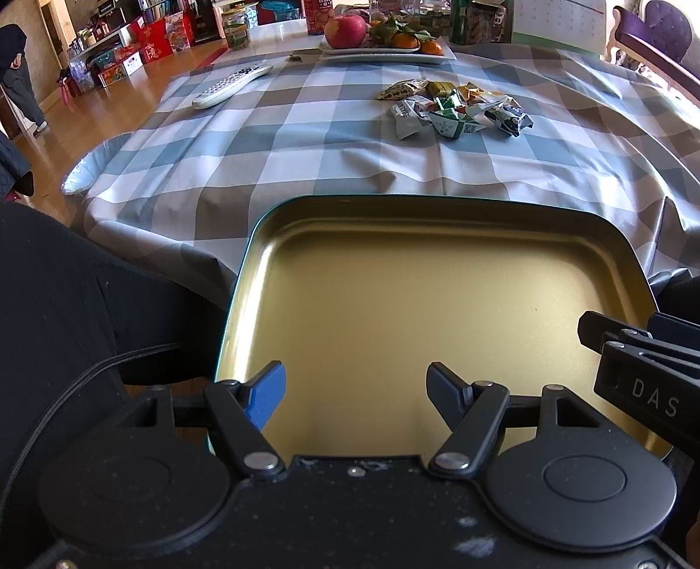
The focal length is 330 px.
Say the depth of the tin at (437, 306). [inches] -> 9.0 in
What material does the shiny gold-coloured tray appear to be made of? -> Metal
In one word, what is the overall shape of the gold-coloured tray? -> Rectangular
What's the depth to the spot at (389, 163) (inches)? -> 12.8 in
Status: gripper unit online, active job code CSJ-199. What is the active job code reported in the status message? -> The active job code is CSJ-199.
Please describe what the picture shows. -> The picture shows an empty gold-coloured tray in front of a table with a checked cloth, on which there are a white remote control, a pile of small wrappers and a plate of fruit, with black gripper parts in the foreground.
